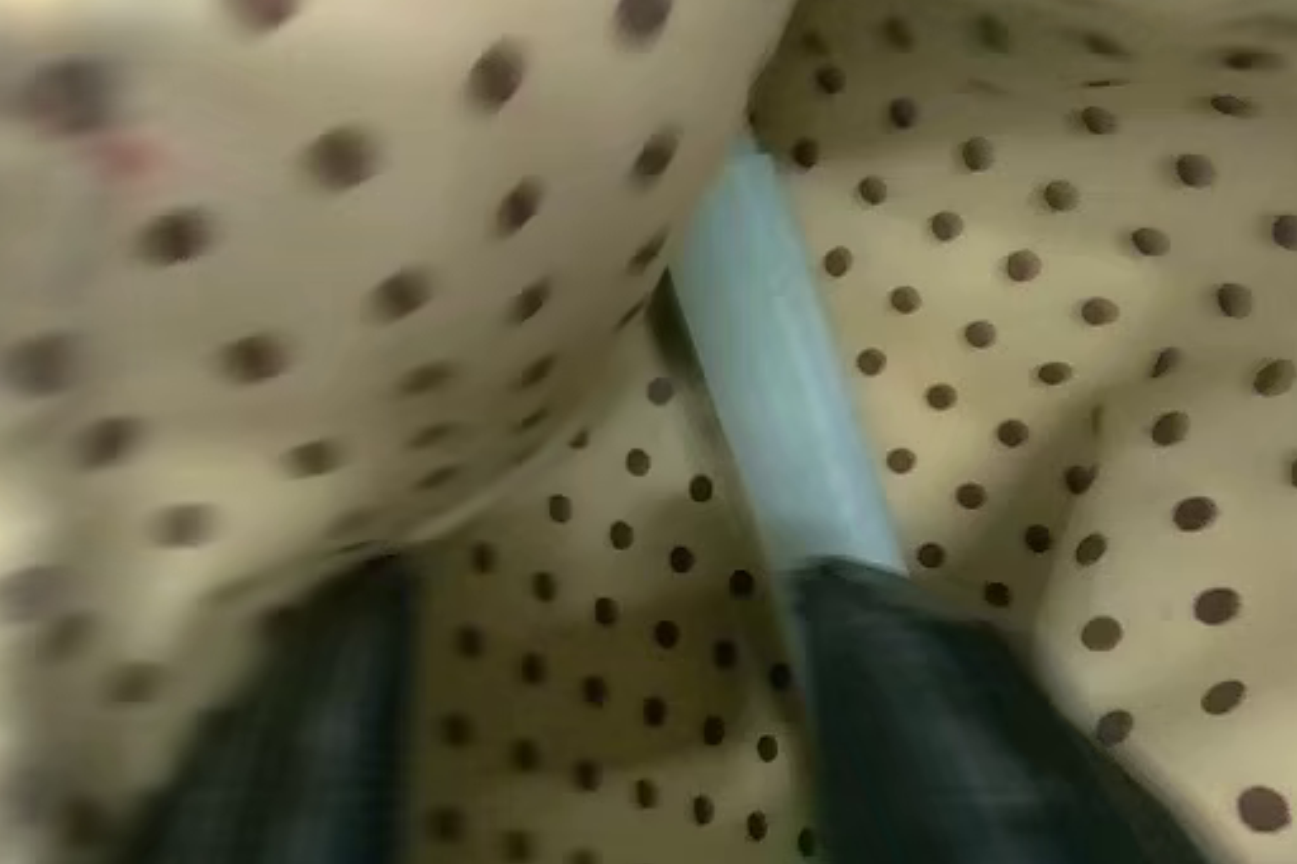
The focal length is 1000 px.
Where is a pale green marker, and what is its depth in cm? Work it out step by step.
Location: (776, 411)
Edges: (710, 392), (838, 351)
Span in pixels = √((838 − 710)² + (392 − 351)²) = 134 px
Actual span ≈ 1.4 cm
Distance from the camera = focal length × actual span / span in pixels = 1000 × 1.4 / 134 = 10.4 cm
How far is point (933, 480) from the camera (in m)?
0.11
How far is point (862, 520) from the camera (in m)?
0.11
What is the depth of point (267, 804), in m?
0.07
